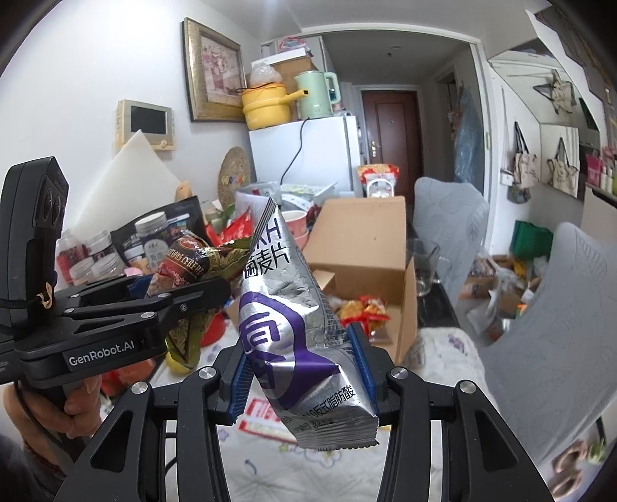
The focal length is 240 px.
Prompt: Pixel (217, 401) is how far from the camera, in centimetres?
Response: 6.9 centimetres.

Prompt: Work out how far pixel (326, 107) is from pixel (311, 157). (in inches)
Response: 10.1 inches.

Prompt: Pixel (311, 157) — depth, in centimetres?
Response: 100.6 centimetres.

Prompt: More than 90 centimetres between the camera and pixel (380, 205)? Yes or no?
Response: No.

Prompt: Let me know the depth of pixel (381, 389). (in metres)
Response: 0.071 metres.

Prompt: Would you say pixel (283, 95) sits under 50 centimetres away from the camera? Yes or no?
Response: No.

